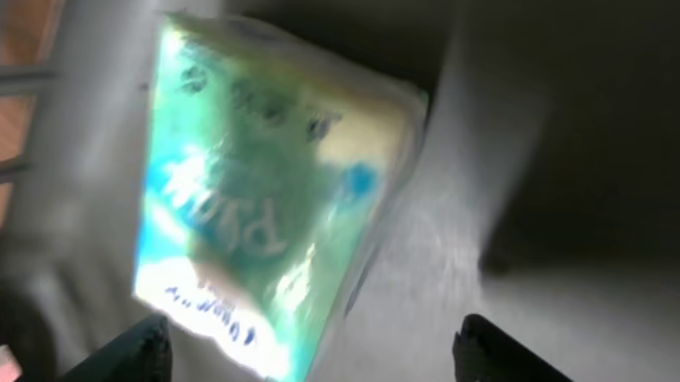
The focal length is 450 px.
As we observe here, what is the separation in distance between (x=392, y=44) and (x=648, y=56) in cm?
4.5

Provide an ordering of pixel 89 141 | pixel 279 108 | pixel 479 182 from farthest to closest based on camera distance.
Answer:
1. pixel 89 141
2. pixel 479 182
3. pixel 279 108

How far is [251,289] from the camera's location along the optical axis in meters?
0.097

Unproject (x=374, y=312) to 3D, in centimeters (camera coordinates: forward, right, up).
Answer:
(12.3, 0.9, -3.3)

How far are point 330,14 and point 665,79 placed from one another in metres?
0.063

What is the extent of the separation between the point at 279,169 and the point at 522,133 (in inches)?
1.93

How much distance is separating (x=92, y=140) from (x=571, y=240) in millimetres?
132

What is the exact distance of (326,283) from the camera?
0.300ft

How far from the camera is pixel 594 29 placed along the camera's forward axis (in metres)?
0.081

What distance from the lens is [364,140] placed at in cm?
7.7

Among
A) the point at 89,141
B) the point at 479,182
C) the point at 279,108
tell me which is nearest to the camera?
the point at 279,108

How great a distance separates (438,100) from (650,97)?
0.037m

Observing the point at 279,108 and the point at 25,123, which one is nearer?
the point at 279,108

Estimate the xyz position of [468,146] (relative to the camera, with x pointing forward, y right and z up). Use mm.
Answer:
(96, 27, 10)

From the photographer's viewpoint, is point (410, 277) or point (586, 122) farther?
point (410, 277)

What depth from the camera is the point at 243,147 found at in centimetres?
8.3

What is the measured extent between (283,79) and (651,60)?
0.208ft

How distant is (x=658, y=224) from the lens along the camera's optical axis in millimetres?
90

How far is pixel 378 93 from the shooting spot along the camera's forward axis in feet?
0.267

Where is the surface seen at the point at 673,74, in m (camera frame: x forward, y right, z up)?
(0.080, 0.057, 0.020)

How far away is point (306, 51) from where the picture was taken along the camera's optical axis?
90mm

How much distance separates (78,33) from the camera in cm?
10.7

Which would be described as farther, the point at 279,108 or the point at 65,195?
the point at 65,195
